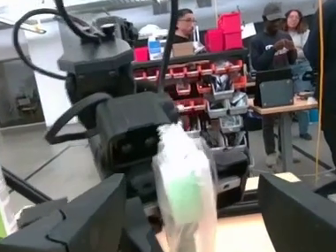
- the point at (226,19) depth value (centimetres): 206.0
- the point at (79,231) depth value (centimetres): 6.2
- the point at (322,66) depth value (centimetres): 183.6
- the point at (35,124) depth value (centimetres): 543.3
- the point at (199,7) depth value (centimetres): 490.0
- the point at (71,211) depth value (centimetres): 7.2
